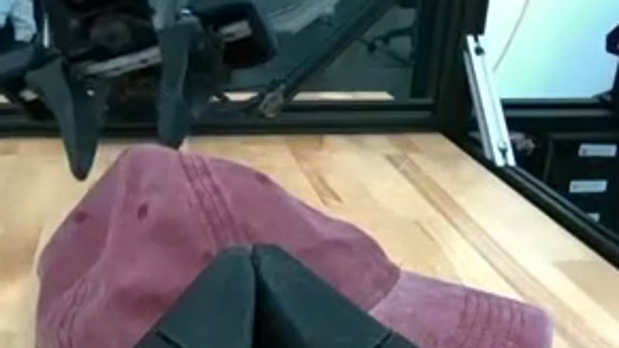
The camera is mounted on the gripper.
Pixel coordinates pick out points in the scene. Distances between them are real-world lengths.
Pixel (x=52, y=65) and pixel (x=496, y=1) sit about 58 cm from each other.
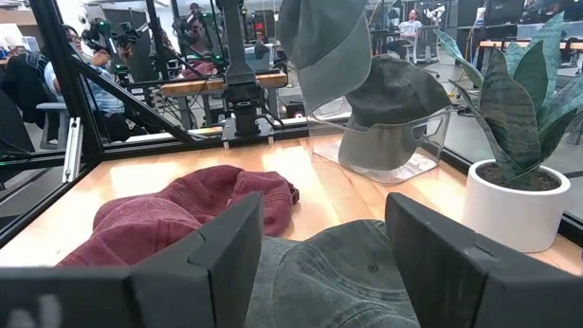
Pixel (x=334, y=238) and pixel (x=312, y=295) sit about 9 cm from each other.
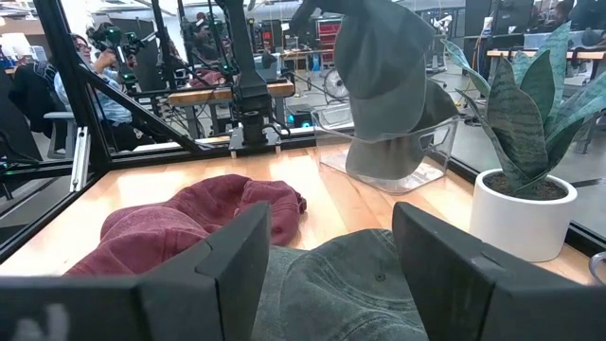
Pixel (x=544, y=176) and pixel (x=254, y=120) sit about 57 cm from each other.
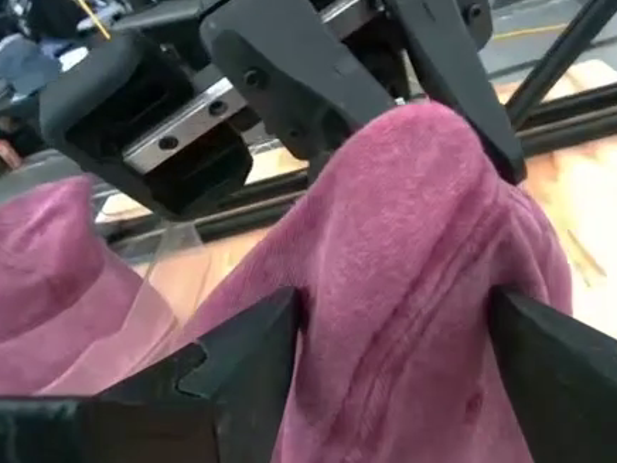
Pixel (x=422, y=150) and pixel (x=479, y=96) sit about 3 cm from each other.
